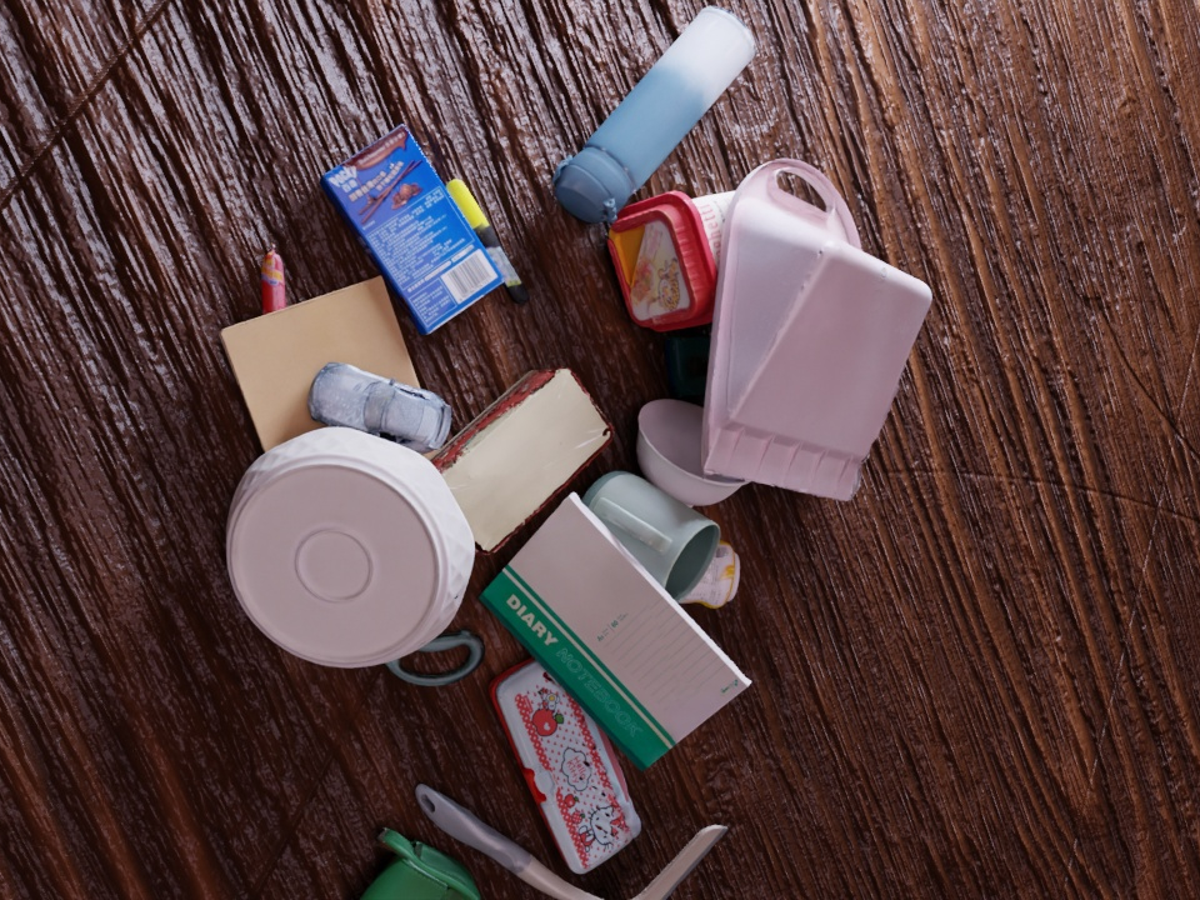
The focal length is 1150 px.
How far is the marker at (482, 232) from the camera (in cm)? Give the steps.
Edge pixels: (452, 178), (525, 302)
True span across the view ≈ 12.5 cm
Span in the image = √((525 - 452)² + (302 - 178)²) = 144 px
Depth = focal length · true span / span in the image = 1150 · 12.5 / 144 = 99.8 cm
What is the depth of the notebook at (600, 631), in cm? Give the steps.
Edge pixels: (524, 545), (696, 729)
True span across the view ≈ 21.2 cm
Span in the image = √((696 - 524)² + (729 - 545)²) = 252 px
Depth = focal length · true span / span in the image = 1150 · 21.2 / 252 = 96.7 cm
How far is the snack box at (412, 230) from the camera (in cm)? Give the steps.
Edge pixels: (360, 151), (466, 309)
True span across the view ≈ 16.2 cm
Span in the image = √((466 - 360)² + (309 - 151)²) = 190 px
Depth = focal length · true span / span in the image = 1150 · 16.2 / 190 = 98.1 cm
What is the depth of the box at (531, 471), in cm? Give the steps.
Edge pixels: (459, 505), (589, 395)
True span across the view ≈ 14.5 cm
Span in the image = √((589 - 459)² + (505 - 395)²) = 170 px
Depth = focal length · true span / span in the image = 1150 · 14.5 / 170 = 98.1 cm
